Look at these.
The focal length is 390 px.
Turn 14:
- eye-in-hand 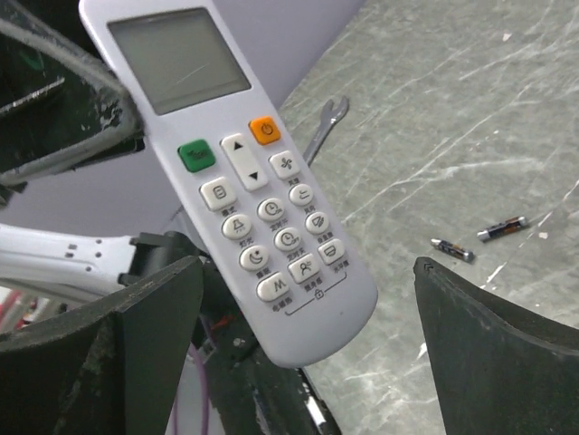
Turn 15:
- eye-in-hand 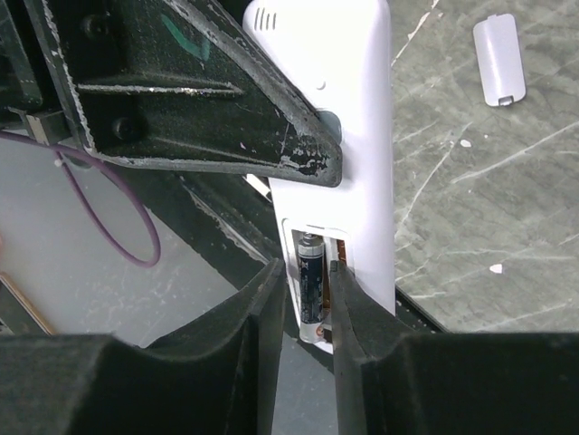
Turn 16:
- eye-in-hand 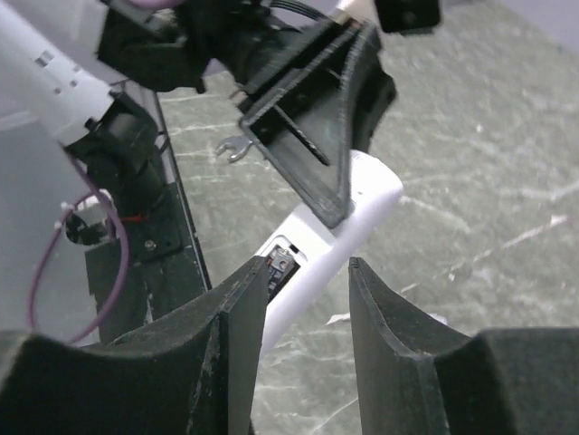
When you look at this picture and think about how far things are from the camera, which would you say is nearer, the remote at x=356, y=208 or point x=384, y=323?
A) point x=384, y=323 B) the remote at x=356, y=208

A

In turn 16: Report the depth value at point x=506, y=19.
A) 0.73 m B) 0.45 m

A

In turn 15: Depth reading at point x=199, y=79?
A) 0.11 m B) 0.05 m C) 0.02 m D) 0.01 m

A

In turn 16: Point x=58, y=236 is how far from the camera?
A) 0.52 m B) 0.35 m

A

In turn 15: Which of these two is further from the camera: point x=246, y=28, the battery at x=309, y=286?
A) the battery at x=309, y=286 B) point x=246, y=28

A

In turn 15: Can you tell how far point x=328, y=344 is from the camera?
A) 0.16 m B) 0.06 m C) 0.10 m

A

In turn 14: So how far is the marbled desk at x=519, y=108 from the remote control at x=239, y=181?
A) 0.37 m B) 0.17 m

A

